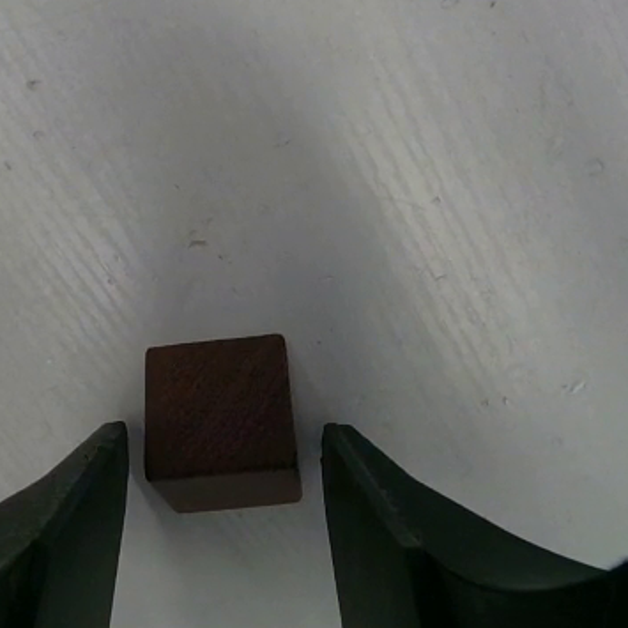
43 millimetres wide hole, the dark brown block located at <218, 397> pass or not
Yes.

